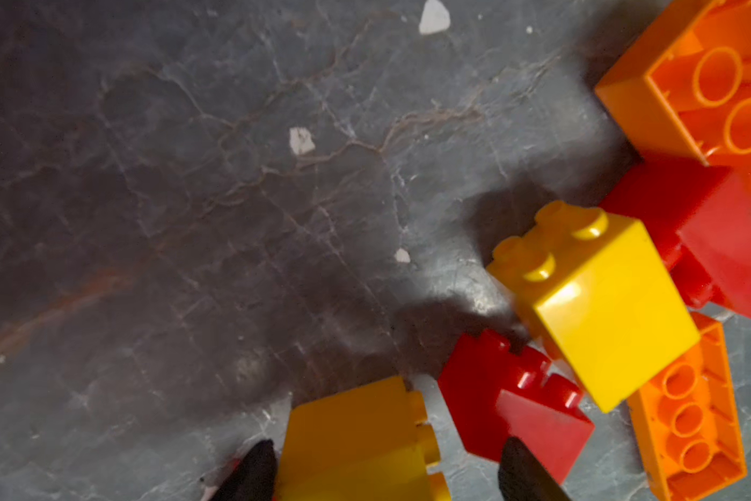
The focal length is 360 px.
(1) If you covered the left half of this photo with your hand, would most of the red wedge still be visible?
Solution: yes
(2) If the wrist camera were aimed at the red wedge, which way should it pan to aim at the yellow brick at [355, 491], left or right?
Solution: left
(3) If the screen darkens row by row starting at the bottom, which of the yellow brick at [355, 491] or the red wedge goes dark first?
Solution: the yellow brick
